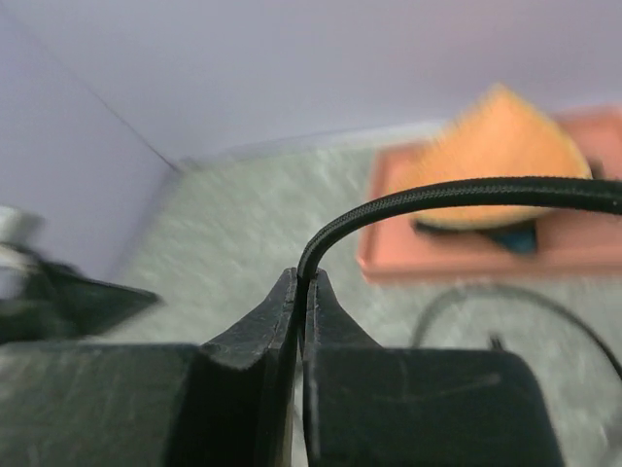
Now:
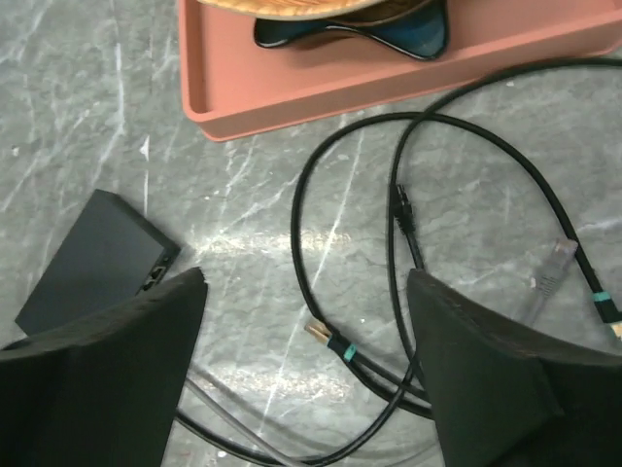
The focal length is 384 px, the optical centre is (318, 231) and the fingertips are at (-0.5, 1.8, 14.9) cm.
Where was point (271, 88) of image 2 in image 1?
[414, 255]
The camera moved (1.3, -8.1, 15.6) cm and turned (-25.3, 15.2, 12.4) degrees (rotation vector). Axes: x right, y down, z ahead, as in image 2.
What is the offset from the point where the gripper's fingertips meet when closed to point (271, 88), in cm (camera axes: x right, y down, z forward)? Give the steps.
In image 1: (414, 255)
Lens distortion: small, but the point shifts too little to triangulate reliably
Depth ≈ 33.1 cm
Right of the camera = (x - centre x) * depth / focal length = (271 - 318) * 33.1 / 384 = -4.1 cm
Down from the camera = (y - centre y) * depth / focal length = (88 - 231) * 33.1 / 384 = -12.3 cm
Offset = (right, down, depth) - fingertips = (-4.1, -12.3, 33.1) - (-0.5, 1.8, 14.9) = (-3.6, -14.1, 18.2) cm
Would the fingertips close on that exact spot? no
